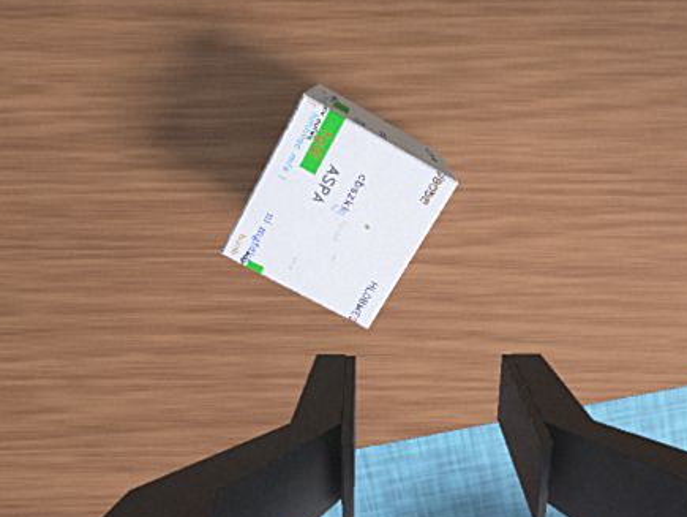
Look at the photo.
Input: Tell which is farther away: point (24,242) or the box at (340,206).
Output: point (24,242)
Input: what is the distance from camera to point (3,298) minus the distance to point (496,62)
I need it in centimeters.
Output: 4.7 cm
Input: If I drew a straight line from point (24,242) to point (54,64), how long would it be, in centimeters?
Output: 8.3 cm
